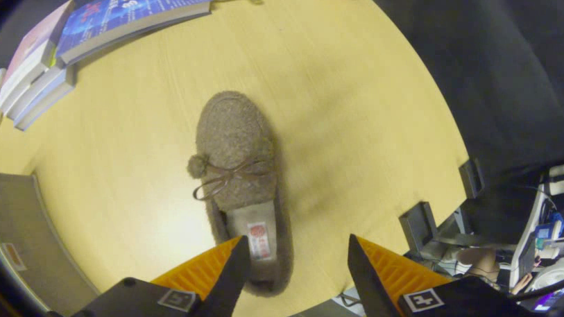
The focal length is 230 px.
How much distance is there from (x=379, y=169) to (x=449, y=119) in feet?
0.760

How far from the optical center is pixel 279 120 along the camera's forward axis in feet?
0.959

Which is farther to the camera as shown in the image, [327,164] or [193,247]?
[327,164]

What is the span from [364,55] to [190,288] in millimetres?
426

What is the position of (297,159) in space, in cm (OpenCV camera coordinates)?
(1.9, 0.1, 28.7)

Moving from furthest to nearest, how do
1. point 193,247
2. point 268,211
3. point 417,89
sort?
point 417,89, point 193,247, point 268,211

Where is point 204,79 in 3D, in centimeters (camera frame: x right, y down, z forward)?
(-10.8, -12.3, 28.3)

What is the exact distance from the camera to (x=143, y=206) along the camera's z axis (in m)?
0.239

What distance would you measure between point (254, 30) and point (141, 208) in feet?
1.110

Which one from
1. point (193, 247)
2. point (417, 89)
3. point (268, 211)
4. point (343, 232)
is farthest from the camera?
point (417, 89)

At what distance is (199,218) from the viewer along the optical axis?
0.251 metres

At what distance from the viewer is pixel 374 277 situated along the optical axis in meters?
0.088

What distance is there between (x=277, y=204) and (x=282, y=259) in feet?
0.202

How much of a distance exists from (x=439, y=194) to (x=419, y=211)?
0.232ft

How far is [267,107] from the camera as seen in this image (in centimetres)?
29.3

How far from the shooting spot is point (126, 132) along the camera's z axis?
25.0 cm

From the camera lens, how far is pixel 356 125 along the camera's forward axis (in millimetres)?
313

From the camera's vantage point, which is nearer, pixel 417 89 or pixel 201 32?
pixel 201 32

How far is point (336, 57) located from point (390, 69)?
0.364 feet

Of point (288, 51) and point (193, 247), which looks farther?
point (288, 51)

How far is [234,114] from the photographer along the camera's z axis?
22.1 cm

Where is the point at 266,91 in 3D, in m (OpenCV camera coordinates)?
(-0.023, -0.103, 0.296)

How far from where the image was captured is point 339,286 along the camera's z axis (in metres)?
0.265
